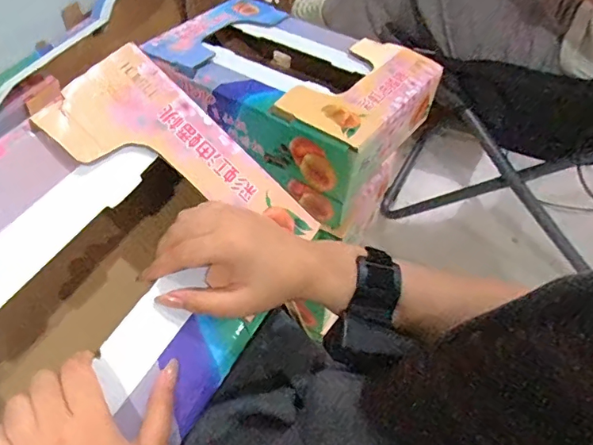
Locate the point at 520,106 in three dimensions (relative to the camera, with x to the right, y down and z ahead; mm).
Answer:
(412, -217, 974)

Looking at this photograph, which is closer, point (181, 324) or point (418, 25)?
point (181, 324)

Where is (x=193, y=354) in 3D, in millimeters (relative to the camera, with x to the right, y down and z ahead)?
(-82, 104, 378)

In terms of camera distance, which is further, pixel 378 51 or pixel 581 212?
pixel 581 212

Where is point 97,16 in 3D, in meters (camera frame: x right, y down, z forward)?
(-0.588, -0.608, 1.365)

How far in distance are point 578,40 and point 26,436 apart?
94.8 centimetres

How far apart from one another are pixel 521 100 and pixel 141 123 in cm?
78.8

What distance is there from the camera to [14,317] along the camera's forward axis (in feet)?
1.257

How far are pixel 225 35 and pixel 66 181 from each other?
594 millimetres

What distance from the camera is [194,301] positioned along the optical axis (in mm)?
370

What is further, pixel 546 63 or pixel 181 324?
pixel 546 63

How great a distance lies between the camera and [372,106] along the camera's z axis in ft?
2.144

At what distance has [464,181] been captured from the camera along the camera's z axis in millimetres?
1592

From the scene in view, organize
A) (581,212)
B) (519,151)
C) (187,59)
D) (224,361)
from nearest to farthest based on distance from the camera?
1. (224,361)
2. (187,59)
3. (519,151)
4. (581,212)

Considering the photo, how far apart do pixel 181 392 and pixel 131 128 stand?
0.715 feet

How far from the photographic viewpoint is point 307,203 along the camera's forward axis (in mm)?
753

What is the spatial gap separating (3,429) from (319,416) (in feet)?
0.670

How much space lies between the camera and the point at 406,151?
157.3cm

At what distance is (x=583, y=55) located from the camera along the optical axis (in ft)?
2.945

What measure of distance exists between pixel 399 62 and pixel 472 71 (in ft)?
0.957

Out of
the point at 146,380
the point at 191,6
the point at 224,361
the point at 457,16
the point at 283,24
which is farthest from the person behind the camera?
the point at 191,6

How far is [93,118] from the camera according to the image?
38.0 cm

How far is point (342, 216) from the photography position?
0.742m
